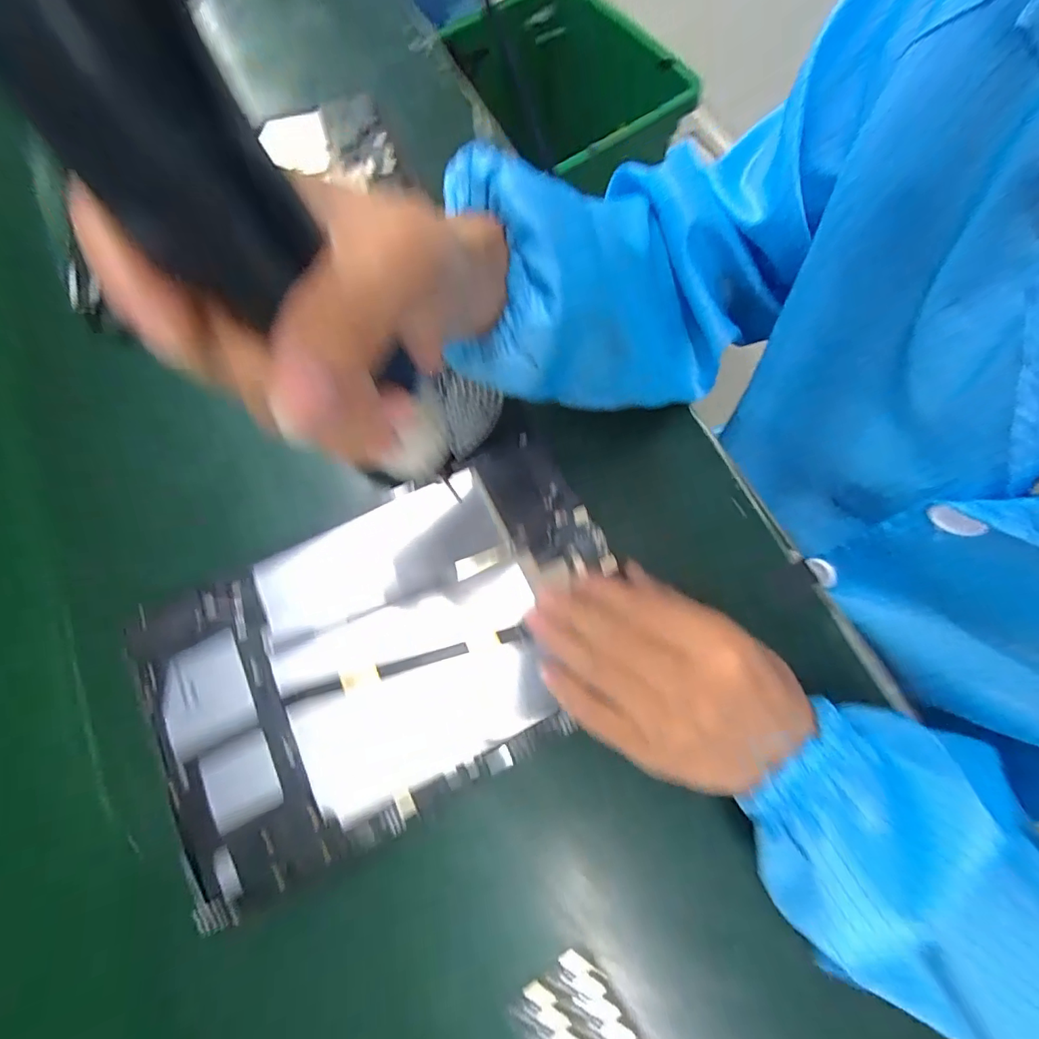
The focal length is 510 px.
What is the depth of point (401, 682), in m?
0.251
